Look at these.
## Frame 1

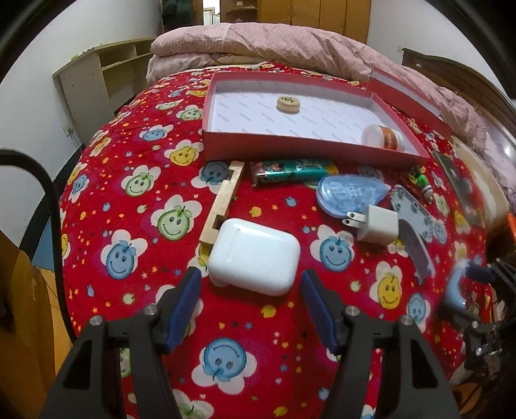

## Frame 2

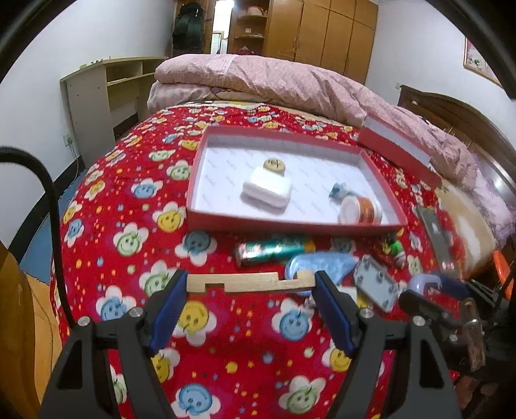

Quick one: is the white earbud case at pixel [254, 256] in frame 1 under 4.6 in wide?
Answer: Yes
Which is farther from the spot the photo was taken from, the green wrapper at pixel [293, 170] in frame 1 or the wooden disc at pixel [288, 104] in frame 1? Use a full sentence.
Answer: Of the green wrapper at pixel [293, 170] in frame 1 and the wooden disc at pixel [288, 104] in frame 1, the more distant from the viewpoint is the wooden disc.
